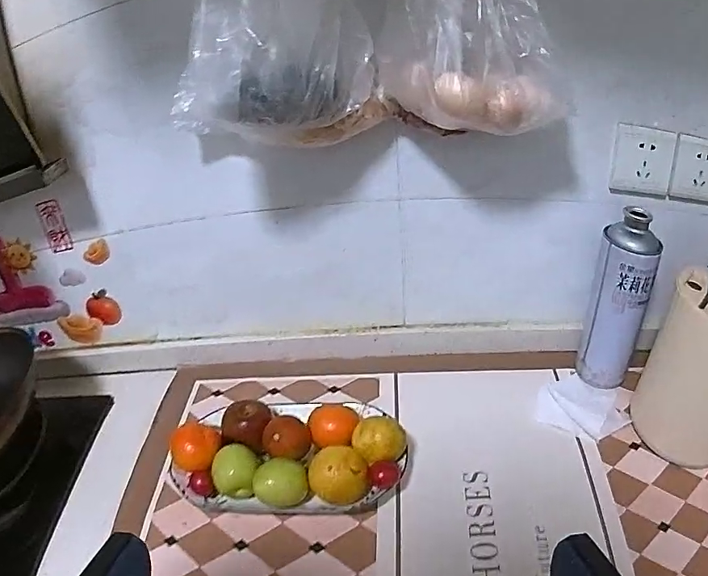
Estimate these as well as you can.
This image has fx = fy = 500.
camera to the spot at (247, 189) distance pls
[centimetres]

60.2 cm, roughly.

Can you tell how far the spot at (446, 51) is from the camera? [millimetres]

Roughly 418 mm.

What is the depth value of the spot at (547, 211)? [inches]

23.6 in.

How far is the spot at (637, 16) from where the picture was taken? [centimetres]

Roughly 45.0 cm from the viewpoint.

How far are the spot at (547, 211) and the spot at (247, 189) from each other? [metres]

Best guess: 0.373 m.

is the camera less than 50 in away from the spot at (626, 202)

Yes

